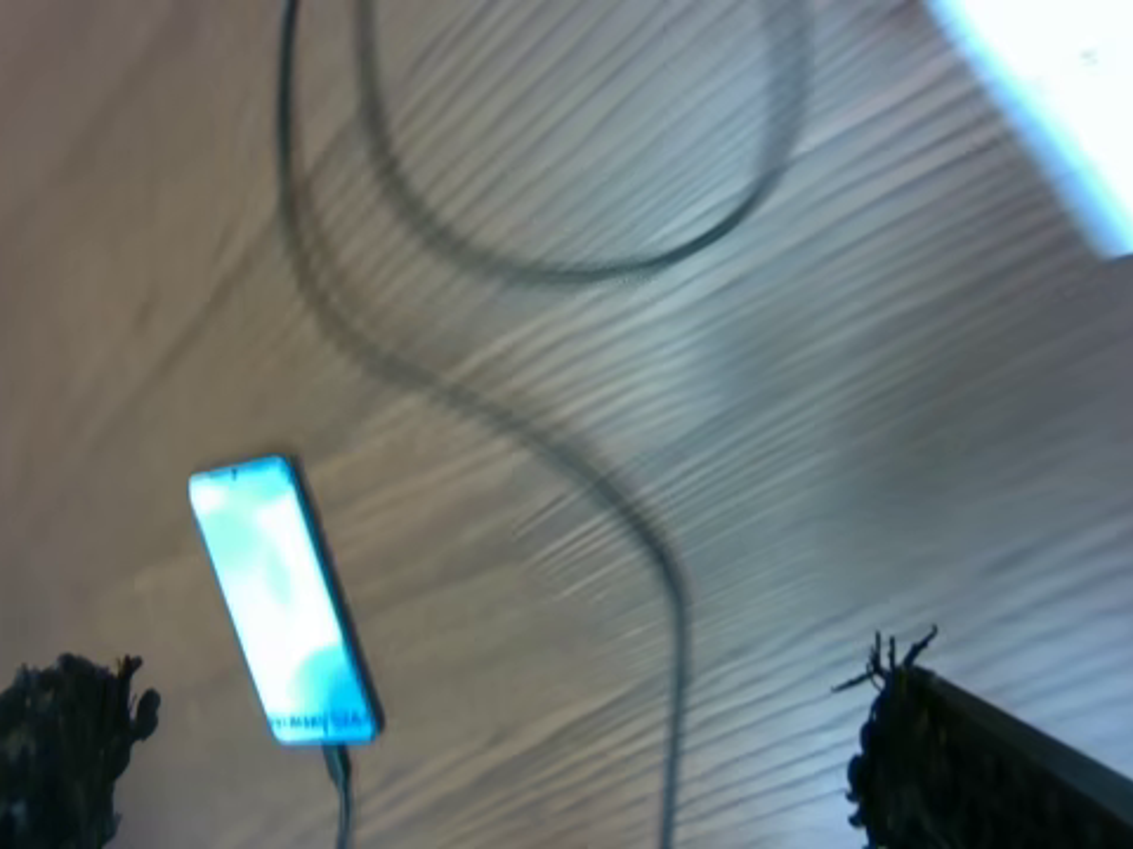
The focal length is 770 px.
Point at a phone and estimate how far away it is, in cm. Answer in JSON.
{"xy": [253, 505], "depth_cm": 40.2}
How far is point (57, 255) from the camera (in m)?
0.43
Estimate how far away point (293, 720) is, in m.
0.43
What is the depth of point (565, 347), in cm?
32.7
